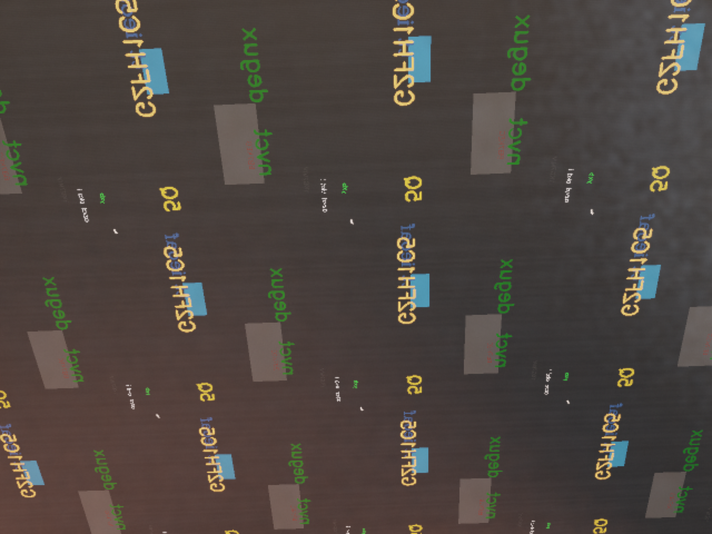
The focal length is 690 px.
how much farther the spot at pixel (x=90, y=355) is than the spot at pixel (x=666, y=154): 1.5 inches
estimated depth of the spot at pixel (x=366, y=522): 12.0 inches
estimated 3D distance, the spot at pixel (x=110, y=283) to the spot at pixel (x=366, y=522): 6.0 inches
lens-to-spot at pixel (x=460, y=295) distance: 9.8 inches
